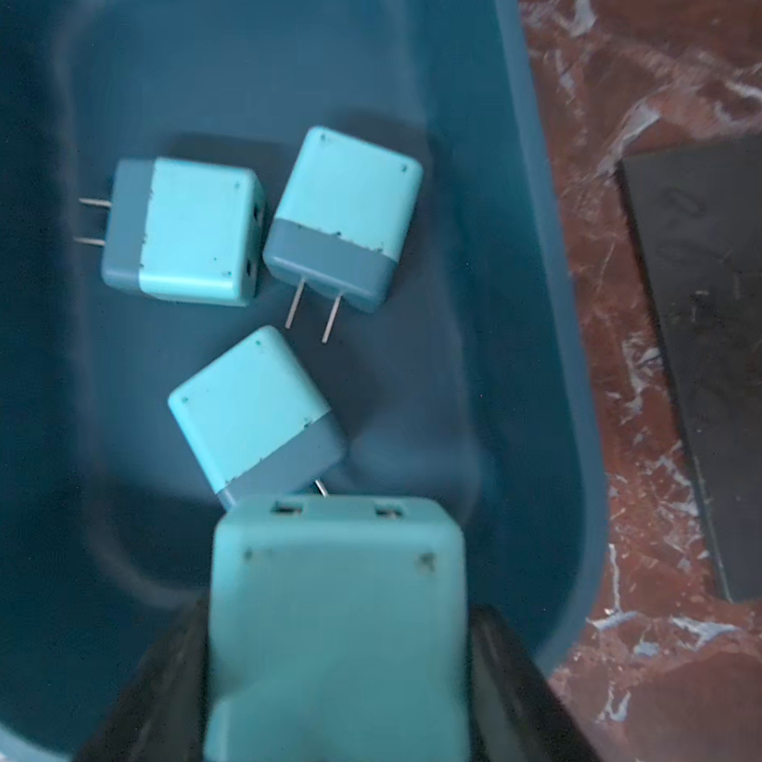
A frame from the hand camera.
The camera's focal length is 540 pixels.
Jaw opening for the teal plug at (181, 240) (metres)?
It's about 0.049 metres across.

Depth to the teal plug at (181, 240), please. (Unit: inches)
I'd say 6.7 inches.

